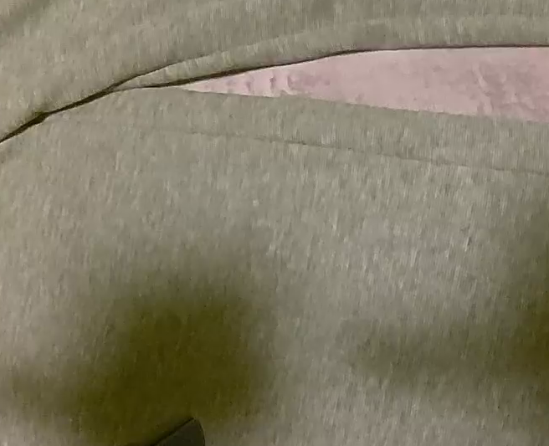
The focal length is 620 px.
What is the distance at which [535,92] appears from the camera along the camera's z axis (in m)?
0.255

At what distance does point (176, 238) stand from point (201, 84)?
7.6 centimetres

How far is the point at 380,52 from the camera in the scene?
28.0 cm

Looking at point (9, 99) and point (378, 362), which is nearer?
point (378, 362)

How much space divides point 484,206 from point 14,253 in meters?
0.229

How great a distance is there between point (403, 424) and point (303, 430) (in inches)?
1.61

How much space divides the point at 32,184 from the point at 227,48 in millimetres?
120

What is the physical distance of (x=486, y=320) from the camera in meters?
0.232

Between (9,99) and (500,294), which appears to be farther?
(9,99)

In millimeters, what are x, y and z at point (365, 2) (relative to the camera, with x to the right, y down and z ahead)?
(39, -103, 277)

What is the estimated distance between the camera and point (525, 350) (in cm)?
22.5

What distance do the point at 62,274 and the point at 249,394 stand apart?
112 mm

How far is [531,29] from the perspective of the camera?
259mm

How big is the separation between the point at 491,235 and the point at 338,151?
0.074 m

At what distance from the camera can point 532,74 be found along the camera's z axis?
258 mm

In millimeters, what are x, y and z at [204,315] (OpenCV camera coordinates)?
(-31, 39, 270)

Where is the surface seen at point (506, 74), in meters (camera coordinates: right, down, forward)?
(0.102, -0.068, 0.261)

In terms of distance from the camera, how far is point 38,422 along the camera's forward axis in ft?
0.918

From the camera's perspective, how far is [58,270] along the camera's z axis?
294mm

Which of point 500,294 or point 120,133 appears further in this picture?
point 120,133

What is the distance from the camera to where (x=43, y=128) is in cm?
31.0
